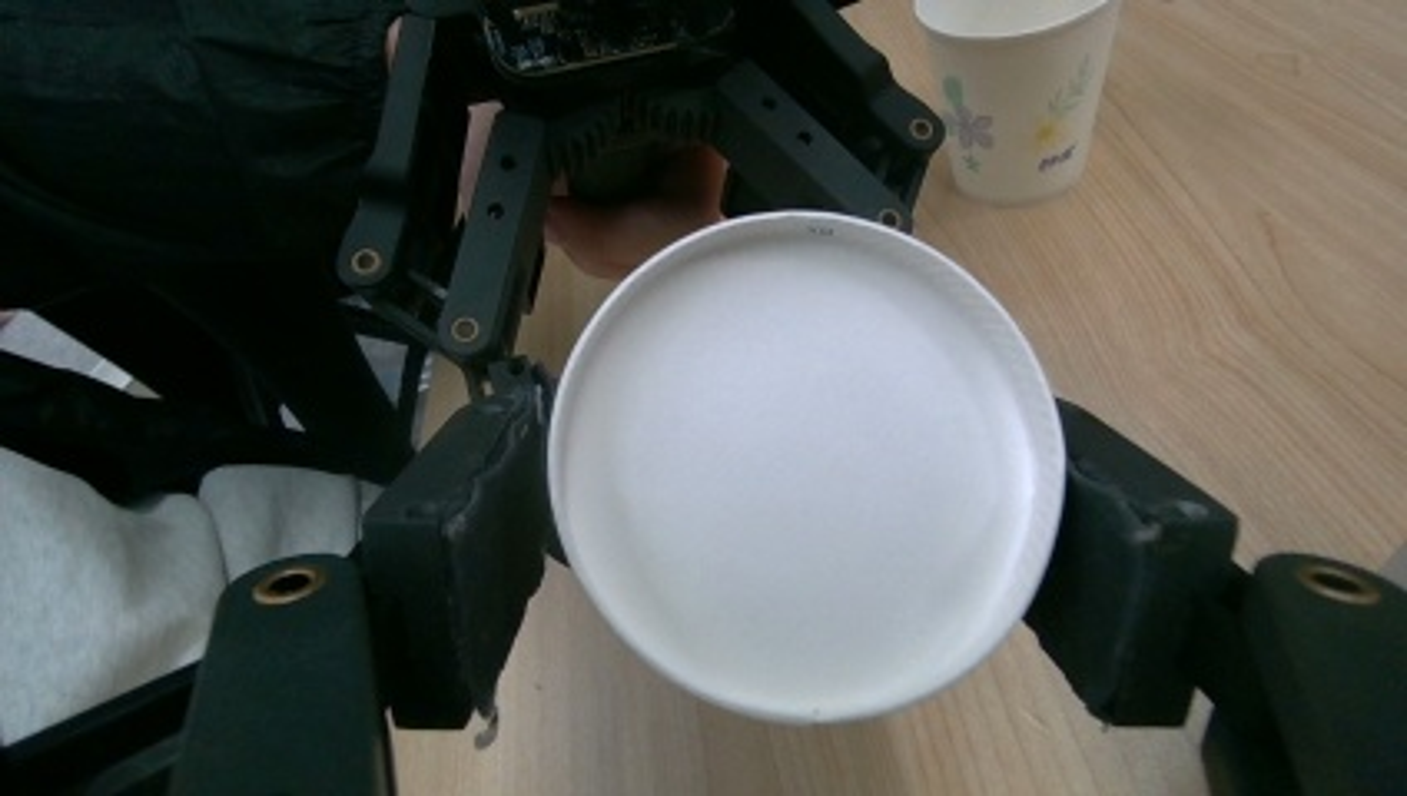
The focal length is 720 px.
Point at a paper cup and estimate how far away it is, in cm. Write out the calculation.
Pixel: (808, 452)
Edges: (626, 287), (989, 651)
Size in pixels = √((989 − 626)² + (651 − 287)²) = 514 px
True size ≈ 5.5 cm
Depth = focal length × true size ÷ size in pixels = 720 × 5.5 ÷ 514 = 7.7 cm
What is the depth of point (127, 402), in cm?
34.4
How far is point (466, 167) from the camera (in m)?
0.16
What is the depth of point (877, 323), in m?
0.08
